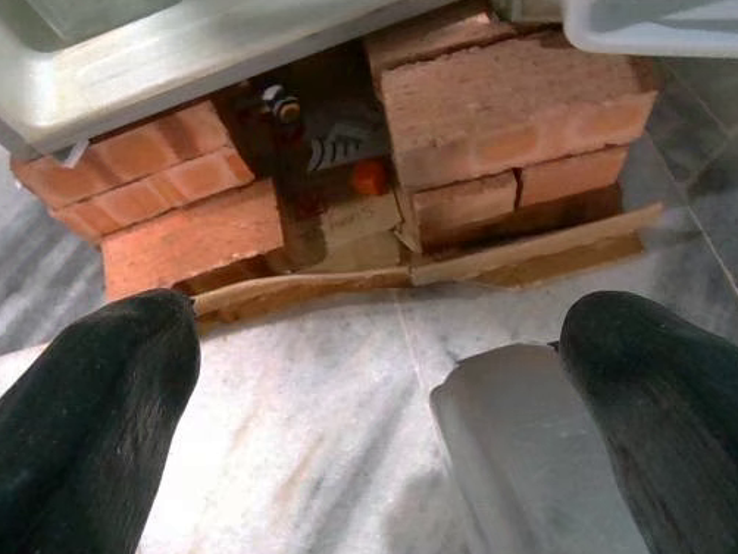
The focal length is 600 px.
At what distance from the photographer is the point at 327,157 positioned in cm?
70.1

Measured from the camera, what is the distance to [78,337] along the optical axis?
72 mm

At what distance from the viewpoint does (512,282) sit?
23.88 inches

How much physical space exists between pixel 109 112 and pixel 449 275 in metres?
0.333

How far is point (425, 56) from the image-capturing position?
19.74 inches

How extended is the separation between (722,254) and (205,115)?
19.89 inches

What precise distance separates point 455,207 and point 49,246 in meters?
0.515

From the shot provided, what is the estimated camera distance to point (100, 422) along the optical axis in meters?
0.064

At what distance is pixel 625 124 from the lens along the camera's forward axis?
477 mm

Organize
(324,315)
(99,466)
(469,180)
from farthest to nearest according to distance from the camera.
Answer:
(324,315) > (469,180) > (99,466)

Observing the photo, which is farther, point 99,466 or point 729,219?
point 729,219

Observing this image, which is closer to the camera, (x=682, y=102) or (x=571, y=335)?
(x=571, y=335)

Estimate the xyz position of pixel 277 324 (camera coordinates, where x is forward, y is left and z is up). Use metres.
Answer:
(0.633, 0.097, -0.050)

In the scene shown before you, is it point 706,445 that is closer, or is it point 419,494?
point 706,445

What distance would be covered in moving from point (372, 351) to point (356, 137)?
25.9 cm

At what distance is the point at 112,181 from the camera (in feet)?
1.871

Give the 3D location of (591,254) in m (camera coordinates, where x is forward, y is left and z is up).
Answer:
(0.600, -0.220, 0.021)

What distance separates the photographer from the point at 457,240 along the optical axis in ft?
1.918

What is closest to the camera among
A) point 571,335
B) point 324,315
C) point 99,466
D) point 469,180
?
point 99,466

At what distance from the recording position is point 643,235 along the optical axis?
0.607 meters

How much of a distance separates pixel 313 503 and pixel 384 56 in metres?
0.403

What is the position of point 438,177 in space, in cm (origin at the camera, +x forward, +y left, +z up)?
(49.7, -5.7, 8.2)

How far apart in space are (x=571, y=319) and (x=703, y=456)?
0.038m
